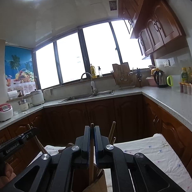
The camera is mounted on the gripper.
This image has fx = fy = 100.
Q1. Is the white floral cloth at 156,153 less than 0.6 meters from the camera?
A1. Yes

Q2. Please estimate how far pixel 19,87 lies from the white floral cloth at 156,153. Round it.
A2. Roughly 2.0 meters

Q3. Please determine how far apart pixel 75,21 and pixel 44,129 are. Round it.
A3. Roughly 1.9 meters

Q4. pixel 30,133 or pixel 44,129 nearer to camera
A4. Pixel 30,133

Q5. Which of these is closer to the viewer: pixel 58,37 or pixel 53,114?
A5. Pixel 53,114

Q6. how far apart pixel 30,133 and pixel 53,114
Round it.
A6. Roughly 1.2 meters

